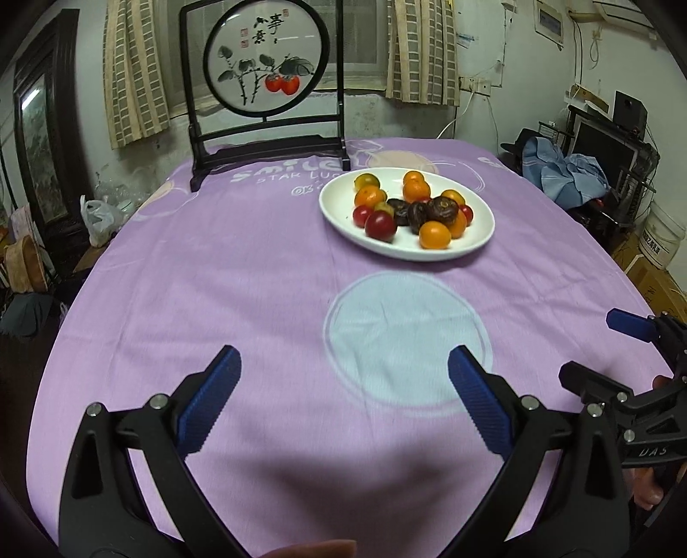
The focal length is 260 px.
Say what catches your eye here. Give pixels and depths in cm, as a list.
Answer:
- white plate (477, 244): 27.9 cm
- purple tabletop (241, 274): 29.4 cm

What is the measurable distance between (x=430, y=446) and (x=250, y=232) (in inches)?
13.31

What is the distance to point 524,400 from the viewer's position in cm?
6.3

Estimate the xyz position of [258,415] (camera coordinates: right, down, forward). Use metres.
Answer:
(-0.066, 0.111, 0.177)

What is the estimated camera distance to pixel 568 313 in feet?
0.752

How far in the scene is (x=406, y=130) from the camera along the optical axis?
112.4 centimetres

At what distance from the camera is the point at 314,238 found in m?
0.345

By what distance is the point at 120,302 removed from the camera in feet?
0.818

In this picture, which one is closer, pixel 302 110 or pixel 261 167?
pixel 261 167

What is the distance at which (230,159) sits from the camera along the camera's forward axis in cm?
53.9

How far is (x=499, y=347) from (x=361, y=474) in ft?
0.558

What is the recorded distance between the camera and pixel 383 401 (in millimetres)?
187

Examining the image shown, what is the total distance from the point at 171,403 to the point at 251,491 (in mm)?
130

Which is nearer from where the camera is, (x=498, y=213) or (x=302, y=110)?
(x=498, y=213)

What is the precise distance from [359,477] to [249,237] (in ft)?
1.043

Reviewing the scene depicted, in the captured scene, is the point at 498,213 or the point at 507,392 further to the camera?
the point at 498,213

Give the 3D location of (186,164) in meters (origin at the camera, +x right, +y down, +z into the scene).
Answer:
(-0.457, -0.314, 0.623)

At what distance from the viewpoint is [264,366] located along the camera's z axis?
0.691 ft
